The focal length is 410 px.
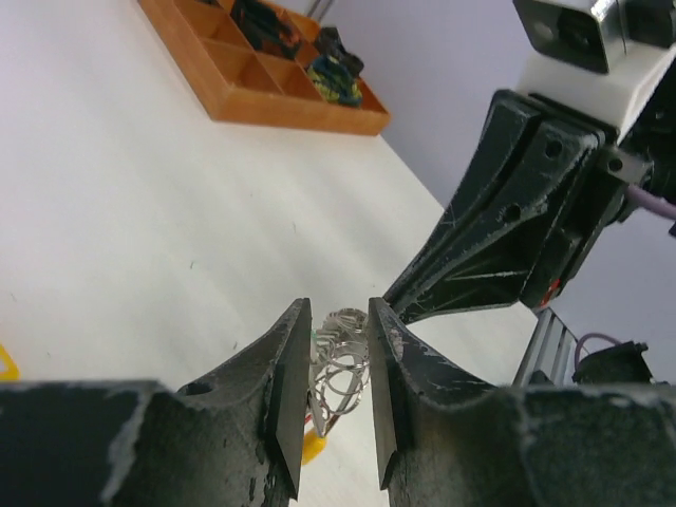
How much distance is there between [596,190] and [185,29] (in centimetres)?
48.3

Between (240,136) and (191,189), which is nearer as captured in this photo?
(191,189)

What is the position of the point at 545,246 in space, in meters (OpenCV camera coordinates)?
(0.102, -0.003, 0.208)

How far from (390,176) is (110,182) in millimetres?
436

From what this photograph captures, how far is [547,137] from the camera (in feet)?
0.588

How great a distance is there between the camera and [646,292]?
664 mm

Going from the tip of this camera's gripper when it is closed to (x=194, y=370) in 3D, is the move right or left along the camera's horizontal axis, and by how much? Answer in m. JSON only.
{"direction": "left", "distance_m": 0.104}

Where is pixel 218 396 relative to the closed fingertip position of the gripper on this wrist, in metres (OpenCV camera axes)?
(-0.018, 0.004, -0.082)

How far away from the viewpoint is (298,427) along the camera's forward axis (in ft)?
0.331

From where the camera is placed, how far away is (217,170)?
0.433 metres

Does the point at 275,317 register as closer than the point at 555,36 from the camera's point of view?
No

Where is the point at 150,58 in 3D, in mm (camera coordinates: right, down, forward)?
(-228, -228, 480)

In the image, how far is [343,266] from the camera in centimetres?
46.3

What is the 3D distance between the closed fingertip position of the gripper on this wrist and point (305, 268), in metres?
0.277

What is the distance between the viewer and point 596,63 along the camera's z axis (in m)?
0.172

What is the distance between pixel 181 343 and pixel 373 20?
2.292ft

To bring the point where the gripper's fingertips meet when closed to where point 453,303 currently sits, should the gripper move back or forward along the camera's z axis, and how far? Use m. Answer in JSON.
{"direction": "forward", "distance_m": 0.076}

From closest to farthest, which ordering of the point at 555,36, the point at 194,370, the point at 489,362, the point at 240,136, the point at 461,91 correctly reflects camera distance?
1. the point at 555,36
2. the point at 194,370
3. the point at 240,136
4. the point at 489,362
5. the point at 461,91

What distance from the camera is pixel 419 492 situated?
6.4cm

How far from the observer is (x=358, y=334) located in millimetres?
200

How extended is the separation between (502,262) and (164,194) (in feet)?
0.966

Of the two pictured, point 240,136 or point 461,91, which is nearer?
point 240,136

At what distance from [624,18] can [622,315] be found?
679 millimetres

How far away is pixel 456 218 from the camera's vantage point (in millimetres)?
205

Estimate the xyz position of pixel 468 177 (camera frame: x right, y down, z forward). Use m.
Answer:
(0.062, -0.037, 0.206)

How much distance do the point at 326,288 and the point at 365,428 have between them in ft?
0.458

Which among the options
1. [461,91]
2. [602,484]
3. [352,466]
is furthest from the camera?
[461,91]
